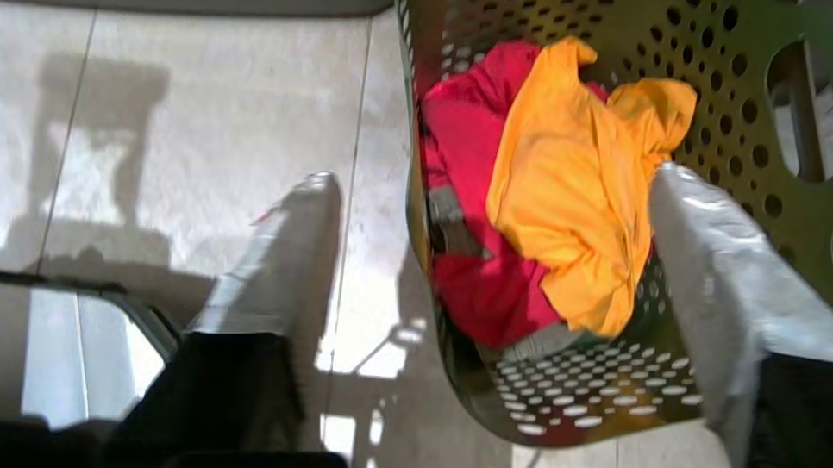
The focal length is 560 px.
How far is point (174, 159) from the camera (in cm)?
66.1
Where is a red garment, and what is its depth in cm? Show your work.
Pixel: (488, 288)
Opposite edges: (477, 63), (499, 346)
Size in the image = √((499 − 477)² + (346 − 63)²) = 284 px
True size ≈ 29.5 cm
Distance from the camera = focal length × true size / size in the image = 560 × 29.5 / 284 = 58.2 cm
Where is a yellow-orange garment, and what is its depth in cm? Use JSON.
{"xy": [584, 148], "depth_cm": 52.3}
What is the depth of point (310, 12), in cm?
68.7
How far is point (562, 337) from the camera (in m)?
0.62
